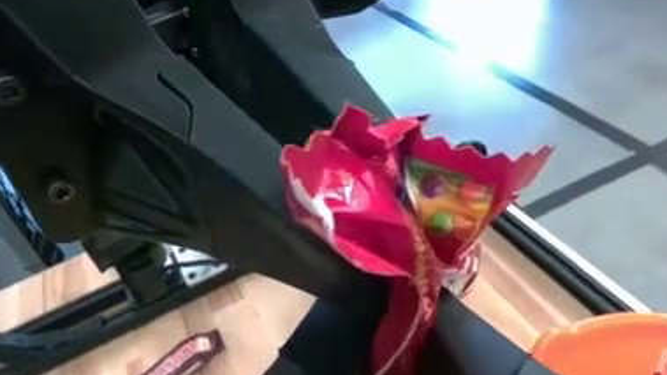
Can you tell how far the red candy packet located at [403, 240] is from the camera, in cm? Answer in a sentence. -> The camera is separated from the red candy packet located at [403, 240] by 8.1 cm.
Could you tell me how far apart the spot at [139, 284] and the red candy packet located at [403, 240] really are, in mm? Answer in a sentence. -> The 3D distance between the spot at [139, 284] and the red candy packet located at [403, 240] comes to 618 mm.
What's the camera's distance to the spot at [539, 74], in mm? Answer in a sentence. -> The distance from the camera to the spot at [539, 74] is 2578 mm.
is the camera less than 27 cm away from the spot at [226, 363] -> no
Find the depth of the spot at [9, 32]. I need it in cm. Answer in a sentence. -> The spot at [9, 32] is at a depth of 9.1 cm.
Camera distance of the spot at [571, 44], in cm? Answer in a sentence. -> The spot at [571, 44] lies at roughly 274.1 cm from the camera.
